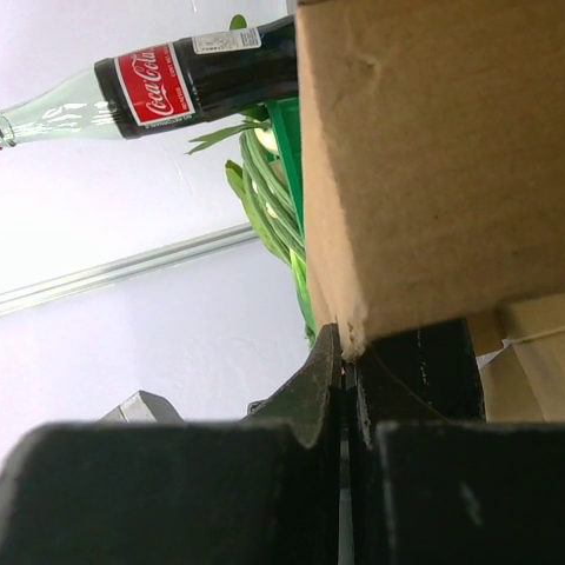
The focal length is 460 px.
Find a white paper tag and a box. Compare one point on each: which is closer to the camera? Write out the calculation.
White paper tag: pixel (237, 40), depth ≈ 35.3 cm
Box: pixel (490, 165), depth ≈ 8.7 cm
Comparison: 8.7 < 35.3
Answer: box
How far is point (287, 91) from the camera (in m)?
0.385
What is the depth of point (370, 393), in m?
0.093
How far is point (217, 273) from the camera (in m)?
0.918
